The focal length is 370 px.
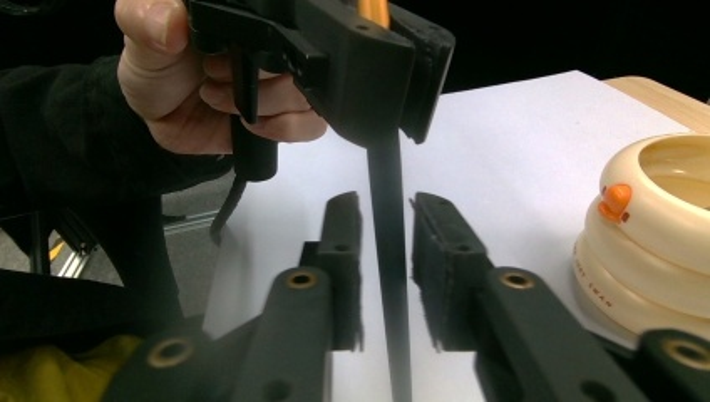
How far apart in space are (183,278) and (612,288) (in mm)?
1329

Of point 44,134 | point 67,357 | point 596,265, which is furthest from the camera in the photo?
point 67,357

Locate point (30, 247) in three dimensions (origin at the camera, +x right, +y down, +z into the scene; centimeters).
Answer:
(-104.1, 15.1, 116.1)

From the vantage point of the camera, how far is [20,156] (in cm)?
28.4

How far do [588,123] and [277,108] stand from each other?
404mm

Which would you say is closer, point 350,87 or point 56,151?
point 350,87

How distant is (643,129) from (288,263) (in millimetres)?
405

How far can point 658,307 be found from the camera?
0.204 m

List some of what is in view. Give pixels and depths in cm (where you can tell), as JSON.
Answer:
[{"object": "cream ringed pot", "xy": [653, 226], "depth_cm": 18.3}, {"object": "thin black blade", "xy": [385, 252]}]

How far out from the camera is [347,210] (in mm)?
95

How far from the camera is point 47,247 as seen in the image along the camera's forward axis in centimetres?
118.2

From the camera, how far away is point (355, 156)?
16.83 inches

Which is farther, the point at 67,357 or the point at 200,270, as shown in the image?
the point at 200,270

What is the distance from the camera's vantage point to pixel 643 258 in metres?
0.197

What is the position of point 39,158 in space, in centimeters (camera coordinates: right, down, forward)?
(-24.9, -3.3, 28.5)

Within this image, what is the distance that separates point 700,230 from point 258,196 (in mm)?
345

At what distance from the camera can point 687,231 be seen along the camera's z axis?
173 millimetres

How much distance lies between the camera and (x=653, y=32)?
104.1cm
